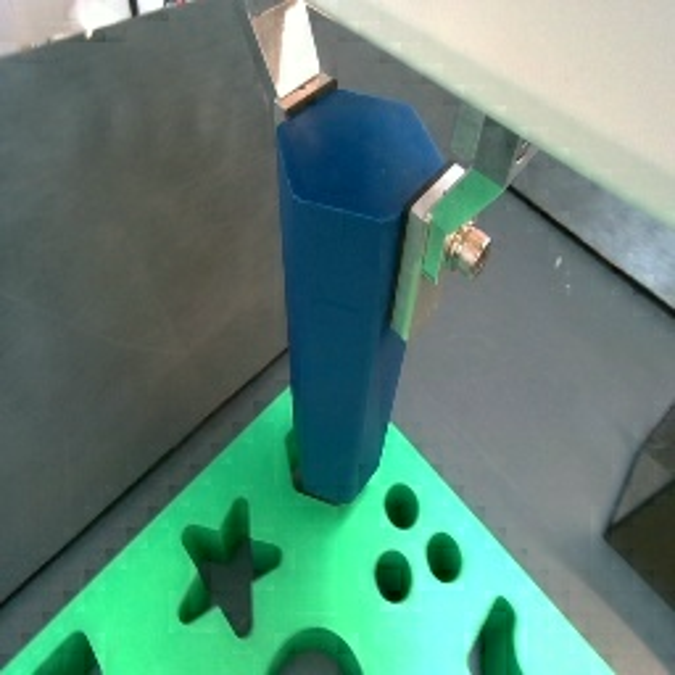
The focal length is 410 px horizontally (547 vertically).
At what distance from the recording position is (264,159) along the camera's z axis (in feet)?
1.072

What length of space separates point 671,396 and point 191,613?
1.417 ft

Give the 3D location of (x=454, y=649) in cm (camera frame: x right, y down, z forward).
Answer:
(6.7, 12.4, 21.9)

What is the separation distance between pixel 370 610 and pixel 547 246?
38.8 cm

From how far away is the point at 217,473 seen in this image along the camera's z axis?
25.3 centimetres

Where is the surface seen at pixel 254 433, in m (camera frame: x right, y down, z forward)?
(-0.049, 0.045, 0.268)

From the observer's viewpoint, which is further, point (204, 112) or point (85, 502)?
point (204, 112)

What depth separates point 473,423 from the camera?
0.348m

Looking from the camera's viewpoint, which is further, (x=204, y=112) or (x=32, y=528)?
(x=204, y=112)

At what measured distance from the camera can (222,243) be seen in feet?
1.030

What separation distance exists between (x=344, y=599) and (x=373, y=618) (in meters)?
0.017

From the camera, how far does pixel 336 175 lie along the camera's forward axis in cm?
12.1

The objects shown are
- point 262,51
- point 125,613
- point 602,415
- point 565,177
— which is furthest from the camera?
point 565,177

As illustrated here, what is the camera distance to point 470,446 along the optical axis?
1.105ft

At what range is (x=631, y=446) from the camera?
0.351 meters

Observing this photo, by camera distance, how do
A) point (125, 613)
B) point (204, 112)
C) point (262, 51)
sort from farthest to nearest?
1. point (204, 112)
2. point (125, 613)
3. point (262, 51)

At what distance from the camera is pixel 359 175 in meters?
0.121

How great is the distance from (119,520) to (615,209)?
59.3 centimetres

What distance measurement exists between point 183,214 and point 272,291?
84 mm

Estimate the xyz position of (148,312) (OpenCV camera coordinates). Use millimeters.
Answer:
(-126, -15, 287)

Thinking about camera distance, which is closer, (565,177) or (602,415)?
(602,415)

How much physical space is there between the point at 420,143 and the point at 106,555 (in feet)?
0.893

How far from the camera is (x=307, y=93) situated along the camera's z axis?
134 mm
